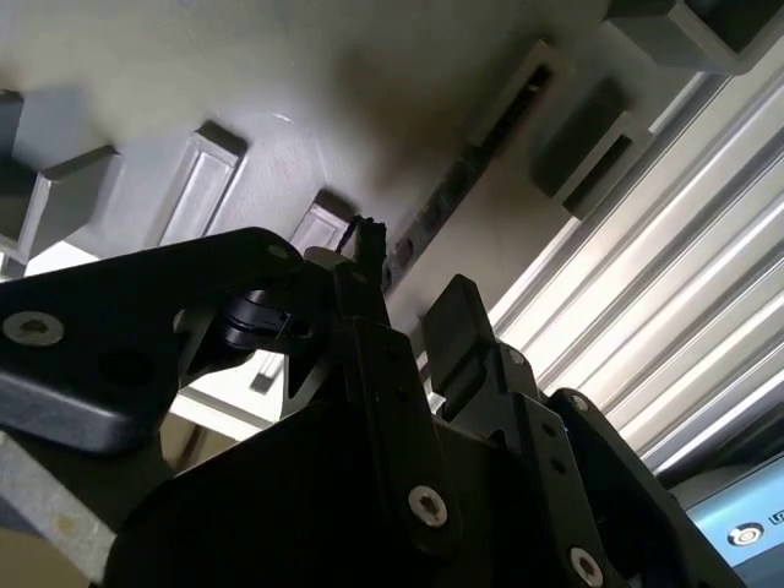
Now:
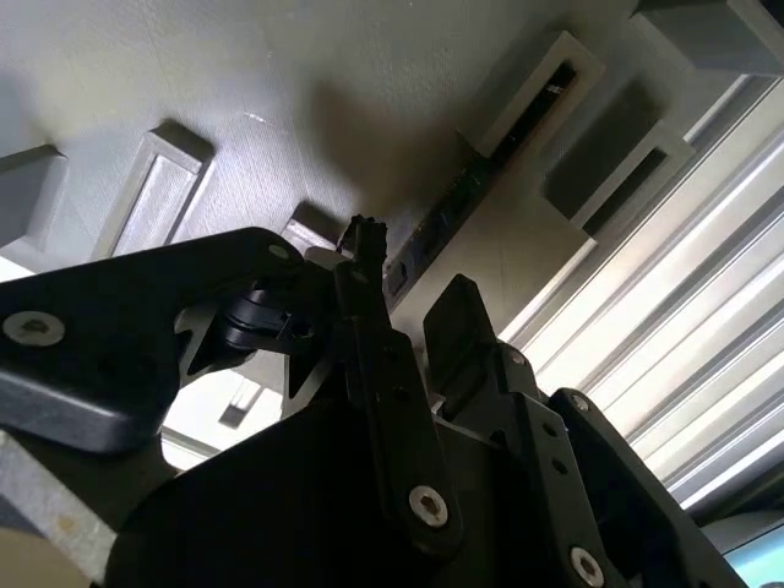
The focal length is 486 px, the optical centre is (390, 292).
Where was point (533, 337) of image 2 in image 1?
[526, 306]
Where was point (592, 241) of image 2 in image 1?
[575, 219]
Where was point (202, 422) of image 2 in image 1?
[235, 387]
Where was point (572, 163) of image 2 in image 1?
[554, 150]
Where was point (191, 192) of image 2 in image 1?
[228, 183]
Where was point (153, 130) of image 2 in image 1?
[197, 130]
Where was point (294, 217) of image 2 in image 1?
[316, 201]
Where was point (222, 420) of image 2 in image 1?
[252, 387]
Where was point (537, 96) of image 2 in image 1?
[518, 94]
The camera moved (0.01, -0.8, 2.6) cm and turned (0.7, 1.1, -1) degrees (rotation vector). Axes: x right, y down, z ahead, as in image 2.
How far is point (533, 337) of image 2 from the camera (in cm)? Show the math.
Match in image 1: (526, 306)
Lens distortion: small
With the camera's turn undone = (526, 306) rotated by (-0.7, -1.1, 1) degrees = (516, 314)
Disparity in y = 314 - 337 = -23 px
Pixels from centre = 314 - 292 = 22 px
Depth = (focal length × move down - pixels from centre × move ahead) / disparity = (486 × (-0.8) - 22 × 2.6) / (-23) = (-388.8 - 57.2) / (-23) = -446 / (-23) = 19.4 cm
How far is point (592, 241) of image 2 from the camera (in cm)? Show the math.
Match in image 1: (575, 219)
Lens distortion: small
With the camera's turn undone = (575, 219) rotated by (-0.7, -1.1, 1) degrees = (565, 229)
Disparity in x = 565 - 592 = -27 px
Pixels from centre = 565 - 390 = 175 px
Depth = (focal length × move right - pixels from centre × move ahead) / disparity = (486 × 0.01 - 175 × 2.6) / (-27) = (4.86 - 455) / (-27) = -450.14 / (-27) = 16.7 cm
